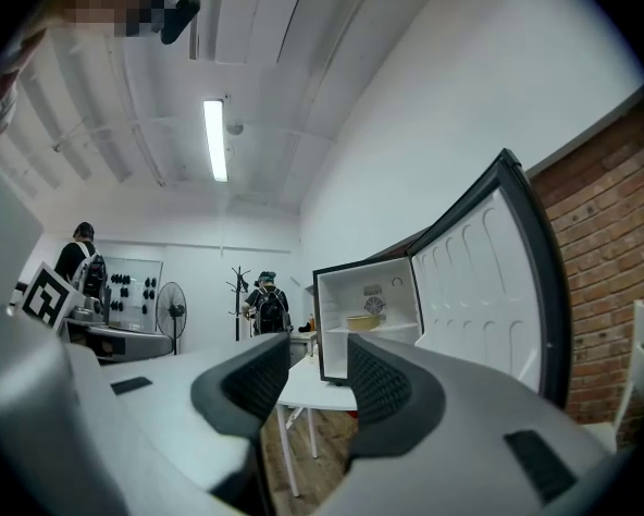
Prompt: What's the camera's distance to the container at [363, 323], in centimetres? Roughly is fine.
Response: 57 cm

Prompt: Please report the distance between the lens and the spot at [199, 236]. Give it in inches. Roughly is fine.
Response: 96 in

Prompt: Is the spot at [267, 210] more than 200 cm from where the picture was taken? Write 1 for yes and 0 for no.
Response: 1

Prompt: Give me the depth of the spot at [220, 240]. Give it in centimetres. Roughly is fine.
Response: 258 cm

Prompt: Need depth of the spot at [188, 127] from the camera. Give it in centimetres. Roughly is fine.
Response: 142 cm

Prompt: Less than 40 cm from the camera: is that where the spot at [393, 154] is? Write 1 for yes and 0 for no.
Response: 0

